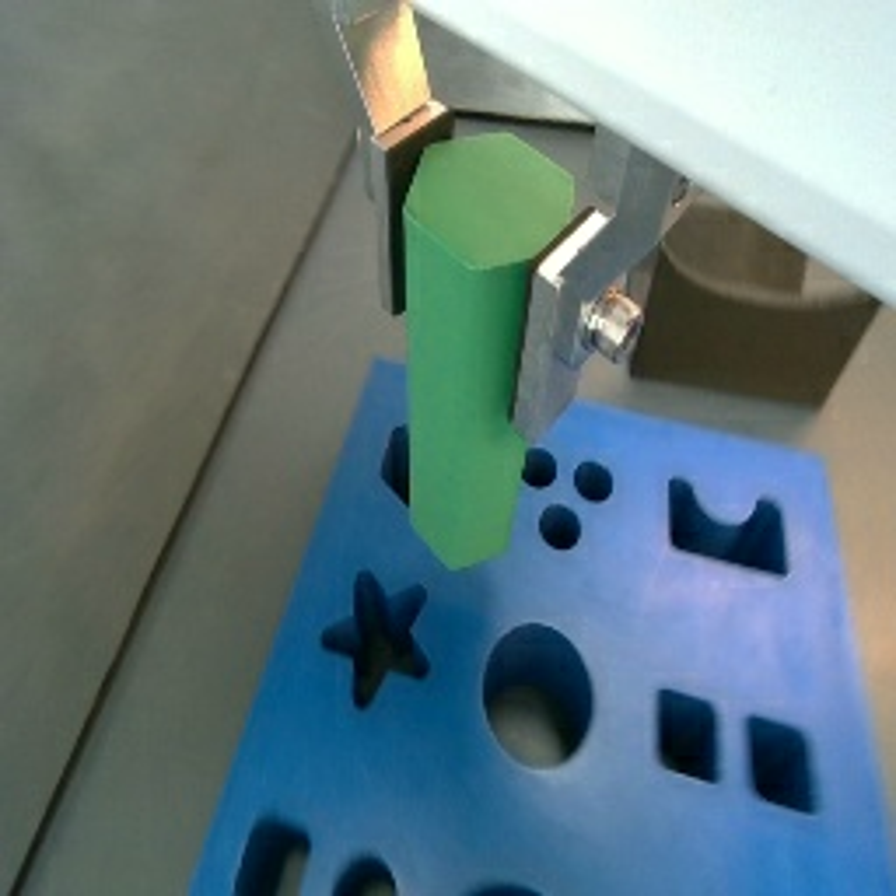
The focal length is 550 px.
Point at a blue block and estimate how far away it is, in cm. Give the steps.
Location: (673, 600)
Edge pixels: (281, 630), (848, 630)
Size in pixels = 848 - 281 = 567 px
Actual size ≈ 23.1 cm
Distance = focal length × actual size / size in pixels = 550 × 23.1 / 567 = 22.4 cm
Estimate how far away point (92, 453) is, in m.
0.277
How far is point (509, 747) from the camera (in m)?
0.241
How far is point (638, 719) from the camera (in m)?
0.205
